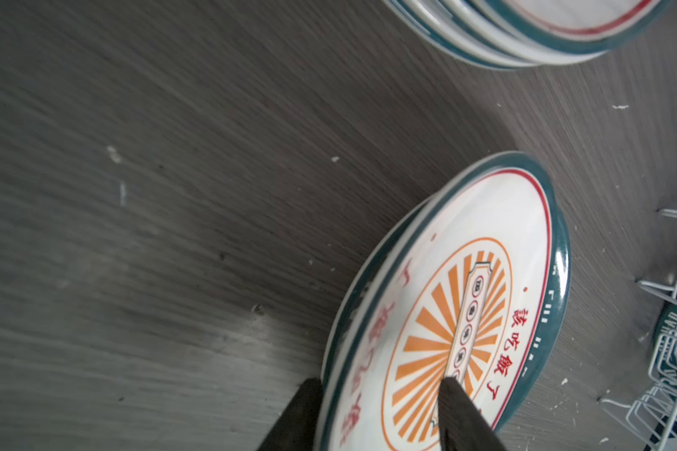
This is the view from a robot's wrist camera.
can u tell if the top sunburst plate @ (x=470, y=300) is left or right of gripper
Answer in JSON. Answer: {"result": "right"}
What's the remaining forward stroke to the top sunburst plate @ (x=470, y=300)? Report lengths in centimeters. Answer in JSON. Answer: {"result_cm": 5.5}
